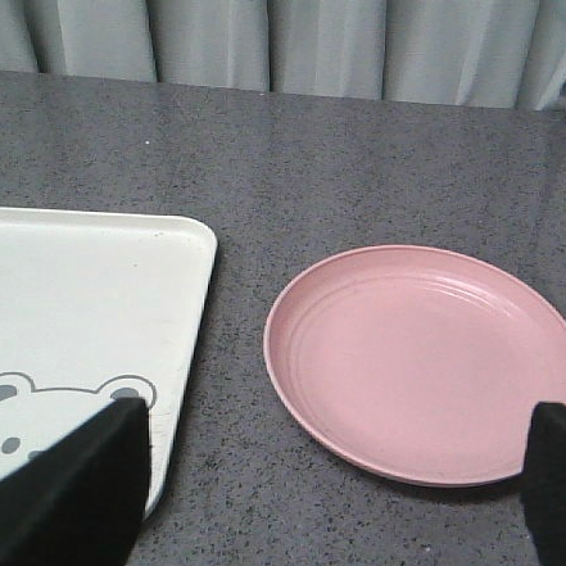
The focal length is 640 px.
Query: Sideways, where's the round pink plate compared to the fingertips? Say it as you would aloud.
Result: Five centimetres to the right.
Query: How far must the end effector move forward until its tips are level with the round pink plate? Say it as you would aloud.
Result: Twenty-seven centimetres.
